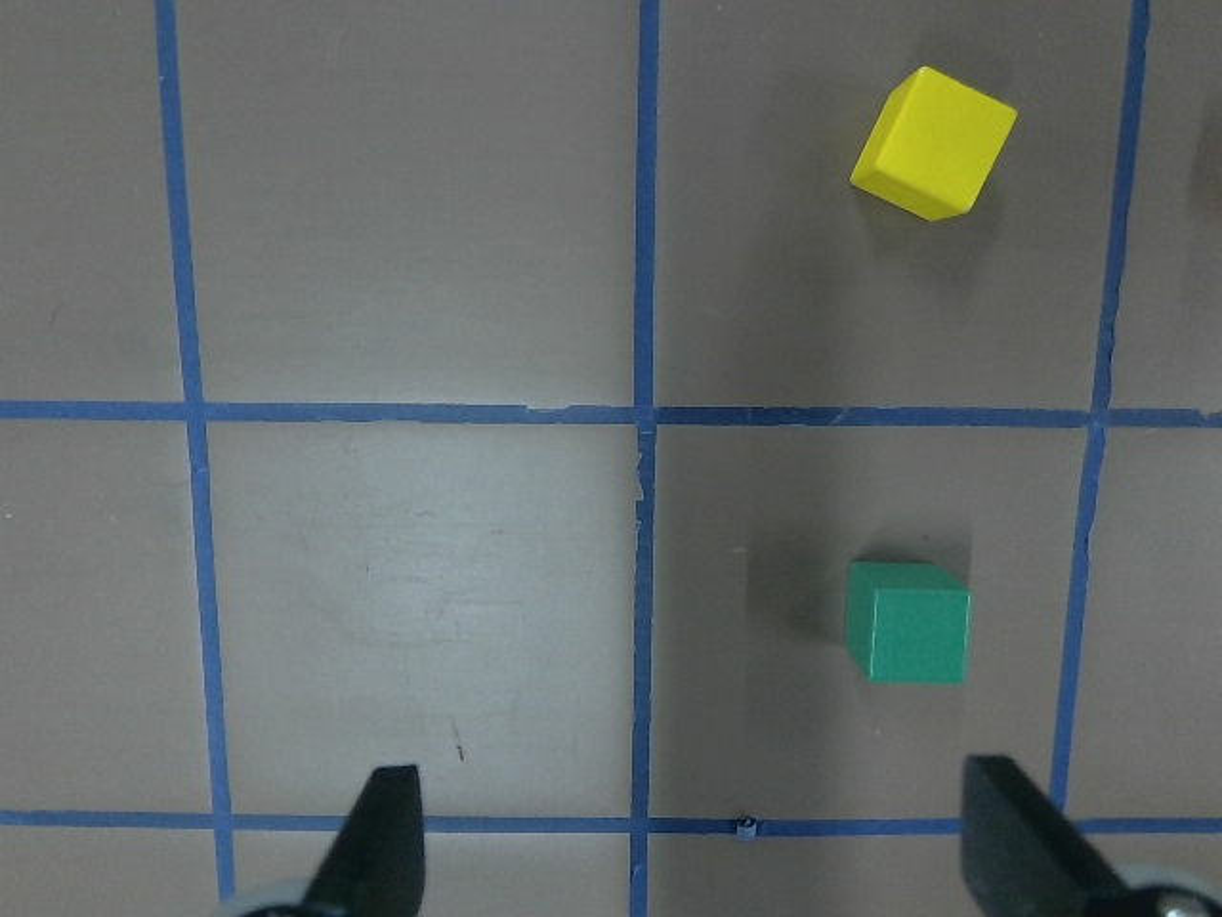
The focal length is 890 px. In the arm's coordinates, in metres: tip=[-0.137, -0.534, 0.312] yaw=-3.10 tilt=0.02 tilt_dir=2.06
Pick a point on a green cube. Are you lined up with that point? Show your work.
Green cube: pixel (909, 610)
Spot straight below the gripper: (639, 493)
Offset right in the picture ≈ 0.131 m
Offset up in the picture ≈ -0.052 m
Picture right, in the arm's axes = (cos(yaw), sin(yaw)) = (cos(-3.10), sin(-3.10)) = (-0.999, -0.042)
Picture up, in the arm's axes = (-sin(yaw), cos(yaw)) = (0.042, -0.999)
Move = offset right × picture right + offset up × picture up = 0.131 × (-0.999, -0.042) + (-0.052) × (0.042, -0.999) = (-0.133, 0.046) m
Goal = tip + move = (-0.137, -0.534) + (-0.133, 0.046) = (-0.270, -0.488) m
Length of the move = √((-0.133)² + 0.046²) = 0.141 m
Lined up (within 0.02 m)? 0.141 ≥ 0.02, so no
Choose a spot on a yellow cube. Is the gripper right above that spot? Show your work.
Yellow cube: pixel (940, 134)
Spot straight below the gripper: (639, 493)
Offset right in the picture ≈ 0.135 m
Offset up in the picture ≈ 0.171 m
Picture right, in the arm's axes = (cos(yaw), sin(yaw)) = (cos(-3.10), sin(-3.10)) = (-0.999, -0.042)
Picture up, in the arm's axes = (-sin(yaw), cos(yaw)) = (0.042, -0.999)
Move = offset right × picture right + offset up × picture up = 0.135 × (-0.999, -0.042) + 0.171 × (0.042, -0.999) = (-0.128, -0.176) m
Goal = tip + move = (-0.137, -0.534) + (-0.128, -0.176) = (-0.265, -0.710) m
Length of the move = √((-0.128)² + (-0.176)²) = 0.218 m
Lined up (within 0.02 m)? 0.218 ≥ 0.02, so no
